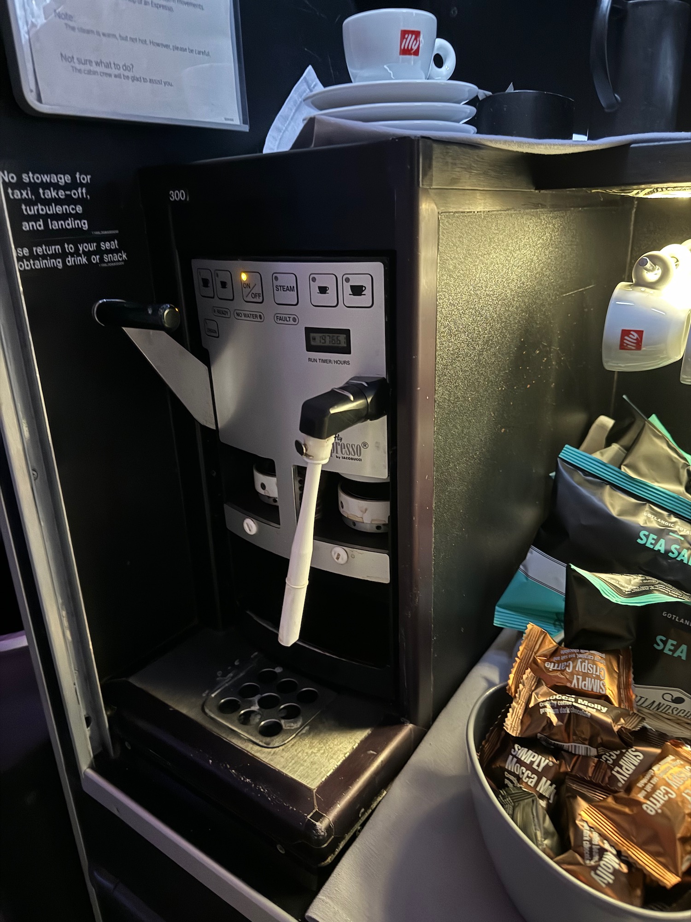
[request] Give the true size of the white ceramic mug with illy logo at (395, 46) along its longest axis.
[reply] 3.4 inches
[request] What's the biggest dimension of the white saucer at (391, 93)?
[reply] 4.9 inches
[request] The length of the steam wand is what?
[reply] 7.2 inches
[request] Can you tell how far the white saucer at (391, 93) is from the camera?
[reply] 24.4 inches
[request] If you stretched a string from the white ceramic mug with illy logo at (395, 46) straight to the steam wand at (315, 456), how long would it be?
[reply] 13.0 inches
